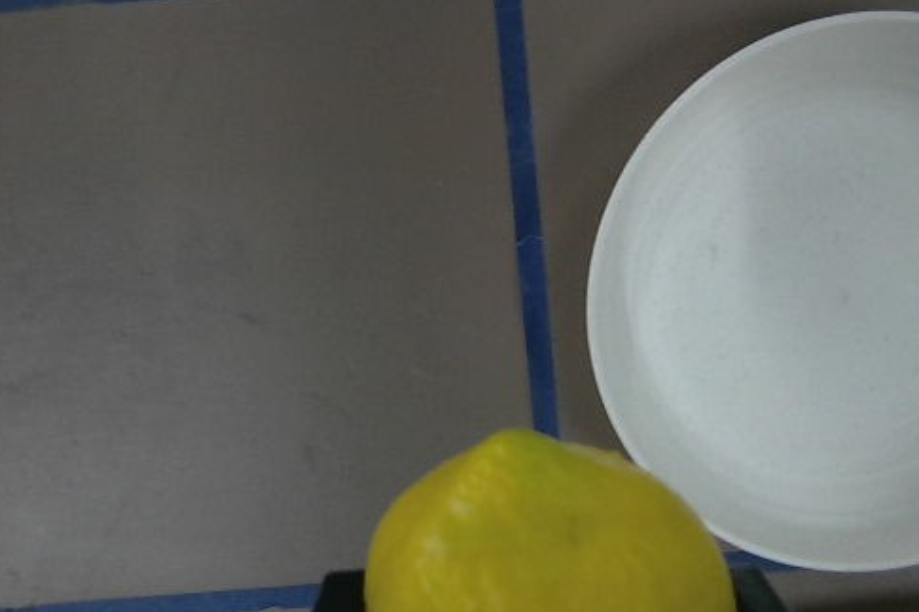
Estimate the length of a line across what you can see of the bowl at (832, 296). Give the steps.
Physical size ≈ 19.8 cm
Edge pixels: (832, 18), (832, 569)
Size in pixels = 569 - 18 = 551 px
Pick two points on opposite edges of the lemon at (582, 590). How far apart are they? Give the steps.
Physical size ≈ 5.5 cm
Edge pixels: (366, 590), (730, 590)
Size in pixels = 730 - 366 = 364 px
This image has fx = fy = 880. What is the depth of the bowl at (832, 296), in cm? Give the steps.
Depth = focal length · physical size / size in pixels = 880 · 19.8 / 551 = 31.6 cm
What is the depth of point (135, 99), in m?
0.325
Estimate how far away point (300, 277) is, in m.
0.335
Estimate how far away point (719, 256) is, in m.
0.329
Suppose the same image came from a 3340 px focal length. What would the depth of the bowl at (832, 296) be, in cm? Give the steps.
Depth = focal length · physical size / size in pixels = 3340 · 19.8 / 551 = 120.0 cm
